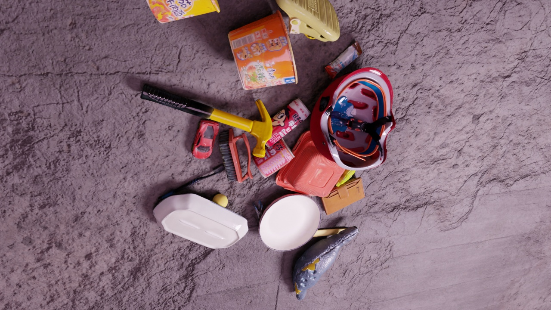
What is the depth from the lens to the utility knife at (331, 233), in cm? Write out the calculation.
Opposite edges: (315, 232), (345, 229)
Real size across the view: about 9.7 cm
Size in pixels = sqrt((345 - 315)^2 + (232 - 229)^2) = 30 px
Focal length: about 390 px
Distance = focal length * real size / size in pixels = 390 * 9.7 / 30 = 126.1 cm
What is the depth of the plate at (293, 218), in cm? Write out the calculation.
Opposite edges: (259, 222), (319, 222)
Real size across the view: about 17.6 cm
Size in pixels = 319 - 259 = 60 px
Distance = focal length * real size / size in pixels = 390 * 17.6 / 60 = 114.4 cm
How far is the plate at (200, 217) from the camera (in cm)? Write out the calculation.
Opposite edges: (158, 203), (242, 237)
Real size across the view: about 24.0 cm
Size in pixels = sqrt((242 - 158)^2 + (237 - 203)^2) = 91 px
Distance = focal length * real size / size in pixels = 390 * 24.0 / 91 = 102.9 cm
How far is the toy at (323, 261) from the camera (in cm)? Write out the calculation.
Opposite edges: (355, 226), (296, 296)
Real size across the view: about 29.6 cm
Size in pixels = sqrt((355 - 296)^2 + (296 - 226)^2) = 92 px
Distance = focal length * real size / size in pixels = 390 * 29.6 / 92 = 125.5 cm
